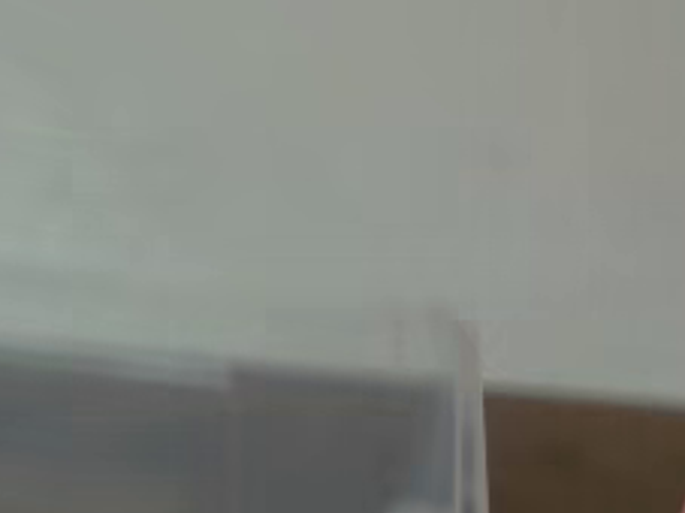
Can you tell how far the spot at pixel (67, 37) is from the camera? Roughly 58.8 centimetres.
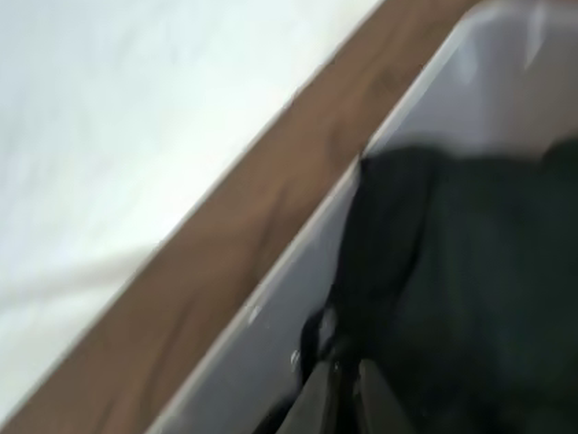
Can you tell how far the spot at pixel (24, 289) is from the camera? Roughly 32.7 centimetres.
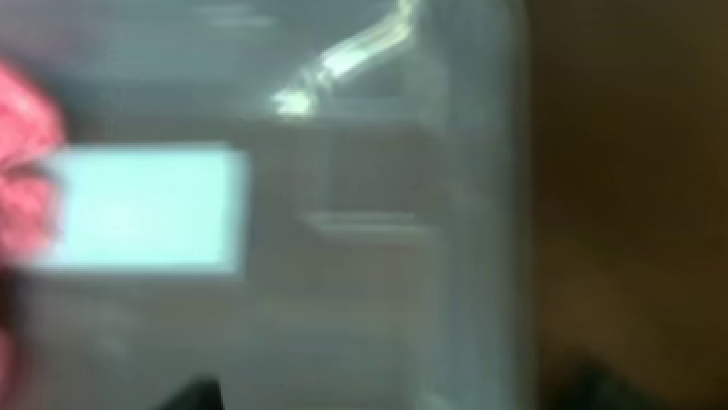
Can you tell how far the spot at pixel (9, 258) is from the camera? Roughly 36.1 centimetres.
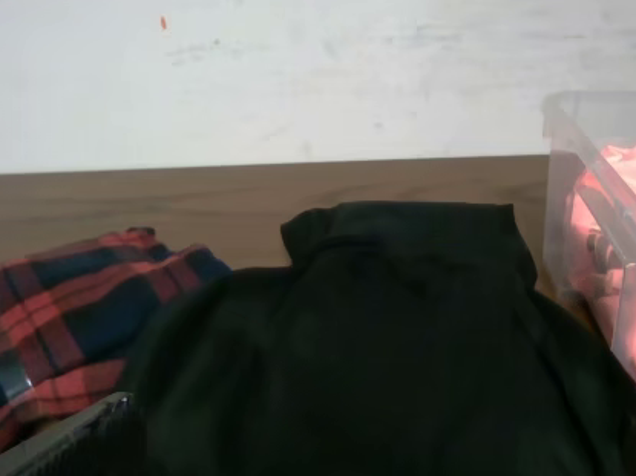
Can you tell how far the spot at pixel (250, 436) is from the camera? Roughly 24.0 centimetres.
